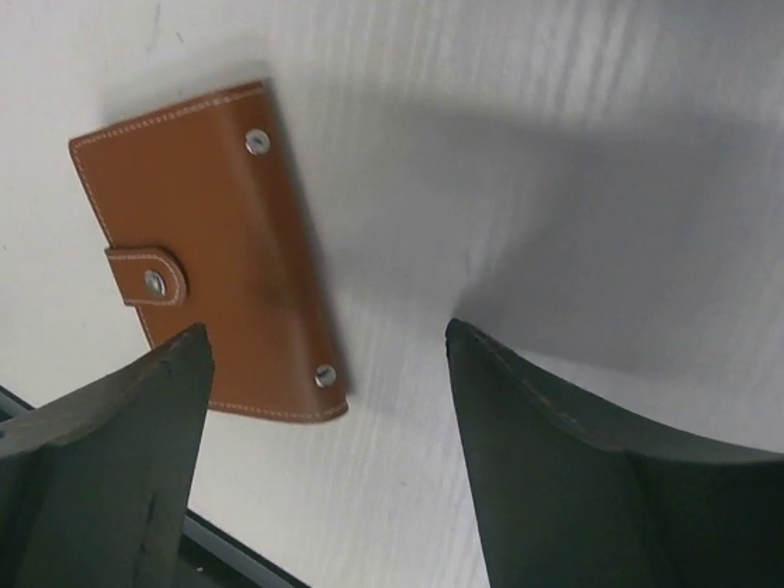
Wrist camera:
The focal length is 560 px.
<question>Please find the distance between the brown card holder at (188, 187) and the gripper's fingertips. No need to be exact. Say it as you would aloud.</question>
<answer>two inches</answer>
